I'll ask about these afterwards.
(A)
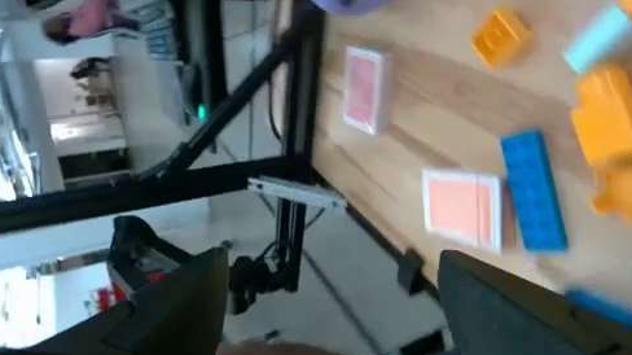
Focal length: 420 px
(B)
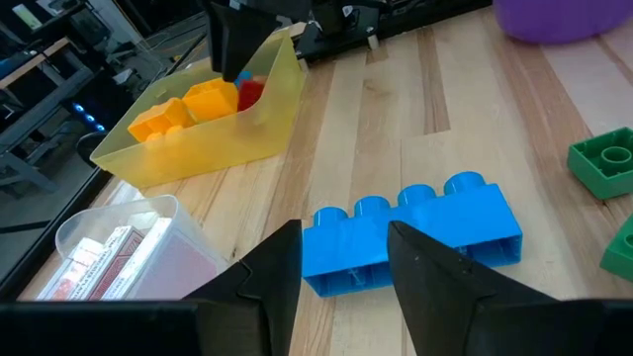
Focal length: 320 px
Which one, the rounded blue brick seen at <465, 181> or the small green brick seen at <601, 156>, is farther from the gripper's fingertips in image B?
The small green brick
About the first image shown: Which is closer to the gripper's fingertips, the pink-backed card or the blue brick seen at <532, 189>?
The blue brick
